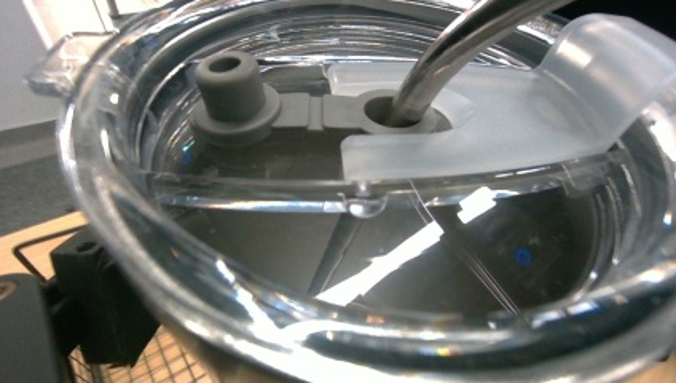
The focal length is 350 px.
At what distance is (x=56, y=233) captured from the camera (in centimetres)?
36.7

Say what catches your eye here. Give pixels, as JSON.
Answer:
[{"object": "clear plastic lid", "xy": [359, 198]}]
